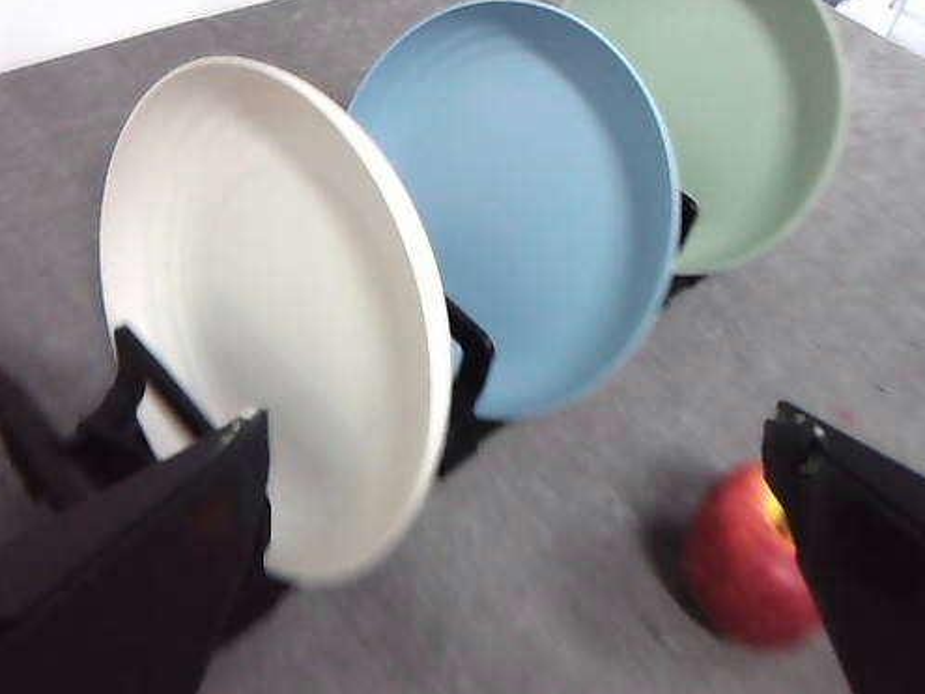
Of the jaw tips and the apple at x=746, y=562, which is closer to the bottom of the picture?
the apple at x=746, y=562

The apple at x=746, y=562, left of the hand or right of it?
right

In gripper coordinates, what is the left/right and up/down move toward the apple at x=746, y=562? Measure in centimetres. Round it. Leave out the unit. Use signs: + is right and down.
[9, 17]

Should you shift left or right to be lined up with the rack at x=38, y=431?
left

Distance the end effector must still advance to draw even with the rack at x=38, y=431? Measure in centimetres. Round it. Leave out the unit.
17

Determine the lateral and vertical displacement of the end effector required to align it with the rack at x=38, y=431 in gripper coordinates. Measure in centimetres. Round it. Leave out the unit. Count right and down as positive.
[-18, 10]

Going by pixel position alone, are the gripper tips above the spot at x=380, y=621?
yes

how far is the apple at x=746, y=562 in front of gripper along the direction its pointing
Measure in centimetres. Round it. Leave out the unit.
17

